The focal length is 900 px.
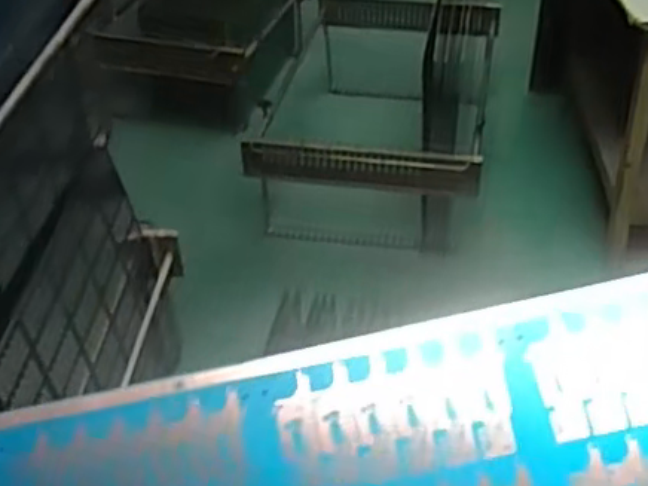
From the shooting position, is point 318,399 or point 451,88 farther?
point 451,88

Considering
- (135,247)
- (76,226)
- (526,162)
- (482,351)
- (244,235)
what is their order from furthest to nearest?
(526,162) → (244,235) → (135,247) → (76,226) → (482,351)

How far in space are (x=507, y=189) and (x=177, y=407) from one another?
1.665 metres

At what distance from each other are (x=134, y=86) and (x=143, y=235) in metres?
0.974

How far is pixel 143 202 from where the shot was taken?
1631 millimetres

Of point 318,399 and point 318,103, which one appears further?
point 318,103

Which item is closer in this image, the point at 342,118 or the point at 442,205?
the point at 442,205

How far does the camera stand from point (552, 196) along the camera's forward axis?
6.073ft

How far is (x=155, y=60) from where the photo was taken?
1.916 metres

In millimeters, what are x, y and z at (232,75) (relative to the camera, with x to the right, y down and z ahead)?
(-191, -351, 1872)

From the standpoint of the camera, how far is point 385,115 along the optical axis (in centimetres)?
209.0

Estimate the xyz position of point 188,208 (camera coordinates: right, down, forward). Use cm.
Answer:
(-24.8, -6.3, 164.5)

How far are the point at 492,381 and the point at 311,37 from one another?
1.758 metres

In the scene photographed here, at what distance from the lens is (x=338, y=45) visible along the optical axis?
1.993m

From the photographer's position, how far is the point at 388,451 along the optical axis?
0.301 metres

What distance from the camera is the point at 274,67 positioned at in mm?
2044

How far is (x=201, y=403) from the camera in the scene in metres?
0.312

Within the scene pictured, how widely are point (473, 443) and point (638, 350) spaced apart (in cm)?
6.5

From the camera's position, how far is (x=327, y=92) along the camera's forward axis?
2.034 metres

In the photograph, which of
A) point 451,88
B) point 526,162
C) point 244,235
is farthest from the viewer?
point 526,162

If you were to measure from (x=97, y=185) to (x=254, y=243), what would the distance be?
52.2 cm

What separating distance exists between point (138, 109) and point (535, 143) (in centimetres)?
98.0

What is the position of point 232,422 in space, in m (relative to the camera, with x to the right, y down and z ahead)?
(-0.031, 0.061, 0.308)
